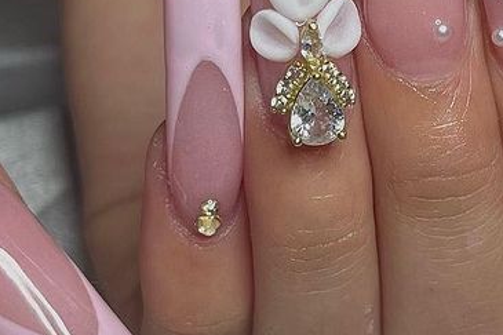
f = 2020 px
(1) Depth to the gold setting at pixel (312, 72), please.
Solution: Approximately 0.240m.
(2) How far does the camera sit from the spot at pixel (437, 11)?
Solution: Approximately 0.245m.
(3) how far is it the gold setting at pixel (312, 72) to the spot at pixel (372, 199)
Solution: Approximately 0.025m.
